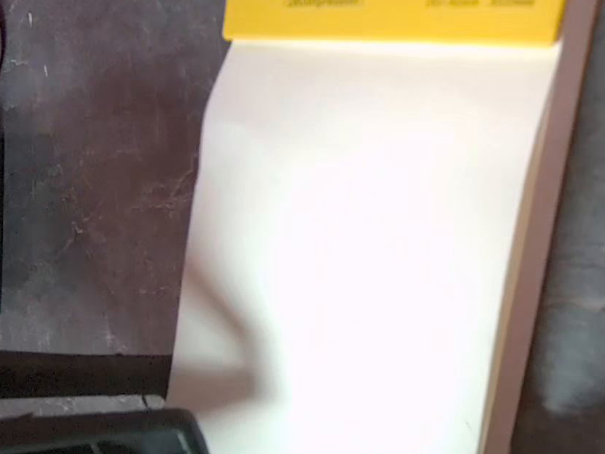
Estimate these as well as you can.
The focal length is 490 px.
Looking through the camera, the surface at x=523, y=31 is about 7.7 cm away.
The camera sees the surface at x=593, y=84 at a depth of 8.0 cm.
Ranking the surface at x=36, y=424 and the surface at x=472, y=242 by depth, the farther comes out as the surface at x=36, y=424.
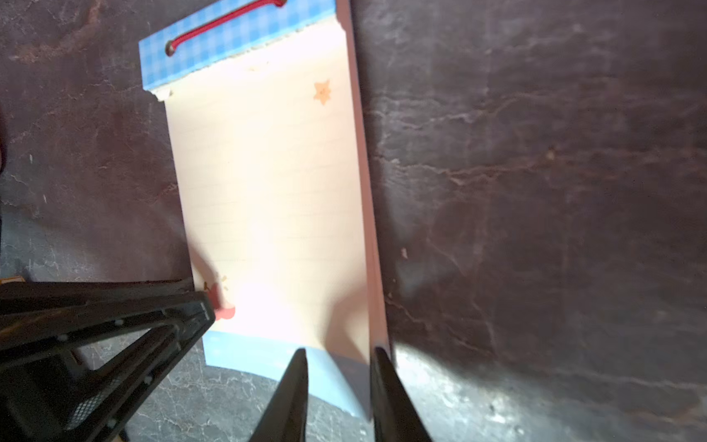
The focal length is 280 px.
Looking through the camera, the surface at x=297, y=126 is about 10.3 cm away.
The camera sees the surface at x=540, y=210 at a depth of 9.2 cm.
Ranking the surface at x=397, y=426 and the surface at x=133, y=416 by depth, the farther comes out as the surface at x=133, y=416.
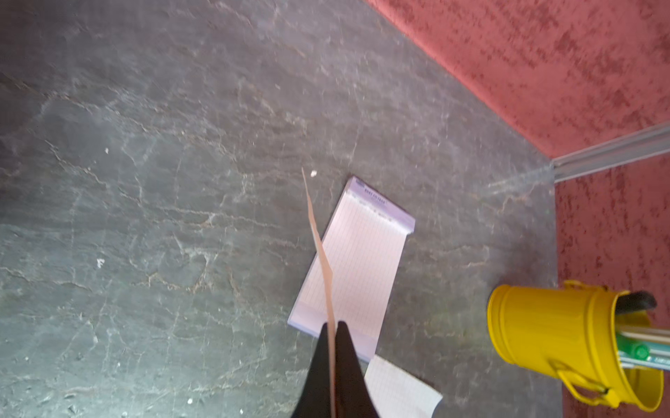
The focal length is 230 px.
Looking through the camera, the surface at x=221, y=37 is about 24.4 cm away.
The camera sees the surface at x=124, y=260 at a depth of 17.2 cm.
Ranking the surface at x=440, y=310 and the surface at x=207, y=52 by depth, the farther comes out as the surface at x=440, y=310.
